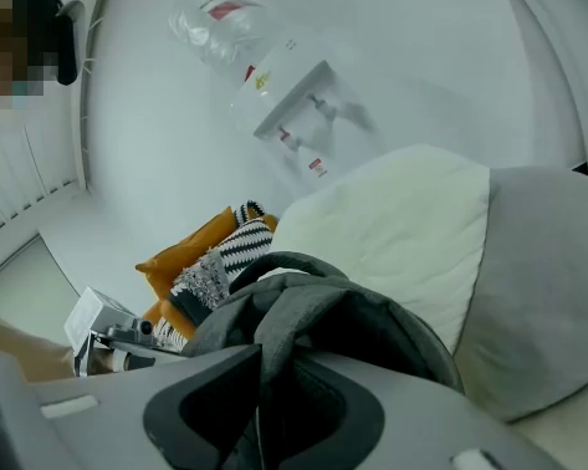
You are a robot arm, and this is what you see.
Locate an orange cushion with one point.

(188, 251)

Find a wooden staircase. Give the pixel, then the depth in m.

Not in the image.

